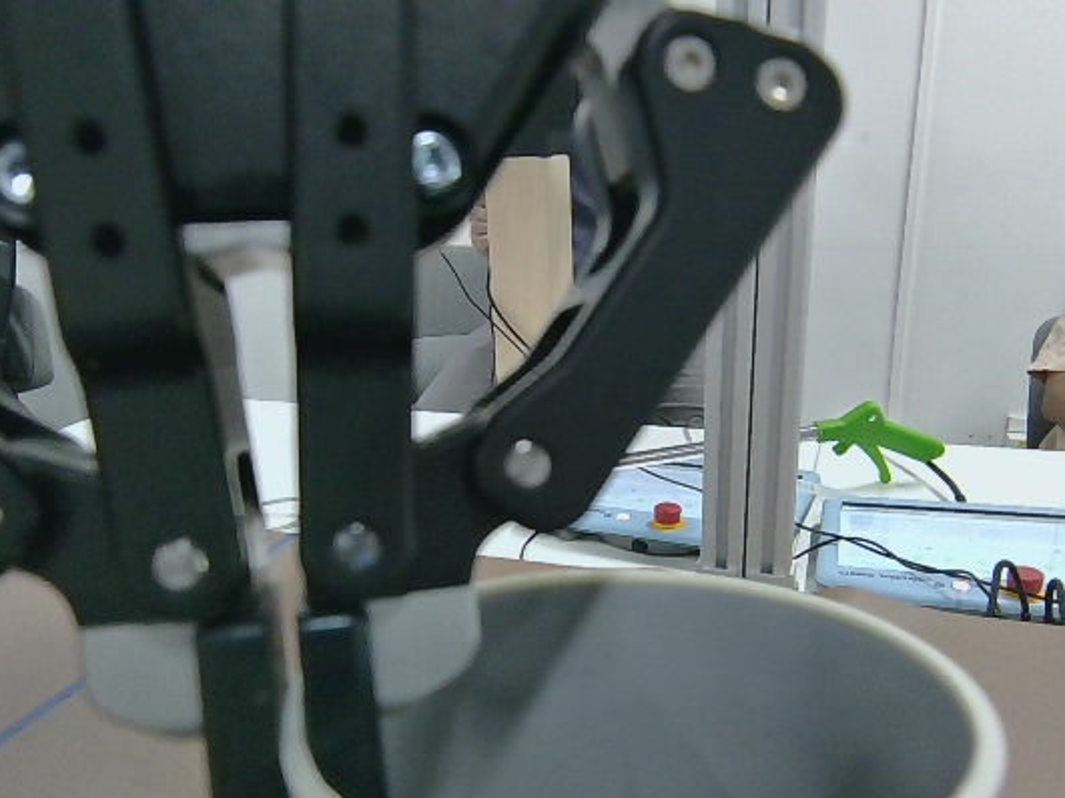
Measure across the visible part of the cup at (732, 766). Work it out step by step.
Physical size ≈ 8.0 cm
Endpoints: (283, 766), (1003, 766)
Apparent size = 1003 - 283 = 720 px
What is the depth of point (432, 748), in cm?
14.4
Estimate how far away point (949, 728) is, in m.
0.12
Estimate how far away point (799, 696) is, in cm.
14.5
